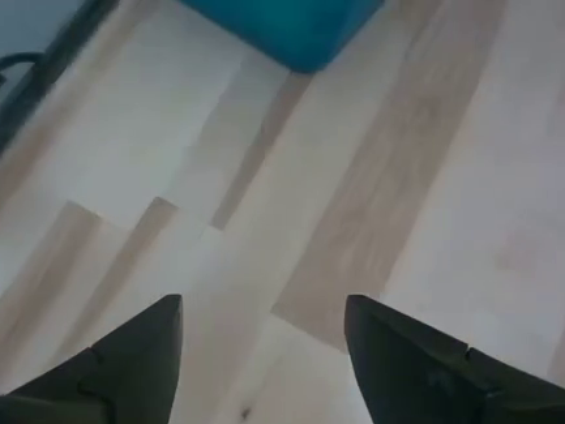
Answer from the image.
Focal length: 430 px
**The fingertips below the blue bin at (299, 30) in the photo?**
Yes.

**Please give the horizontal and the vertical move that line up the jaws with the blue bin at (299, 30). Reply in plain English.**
31 millimeters right and 82 millimeters up to line up with the blue bin at (299, 30).

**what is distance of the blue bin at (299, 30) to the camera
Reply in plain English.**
Depth: 238 millimeters.

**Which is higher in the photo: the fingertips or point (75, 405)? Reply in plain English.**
In the photo, the fingertips appear higher than point (75, 405).

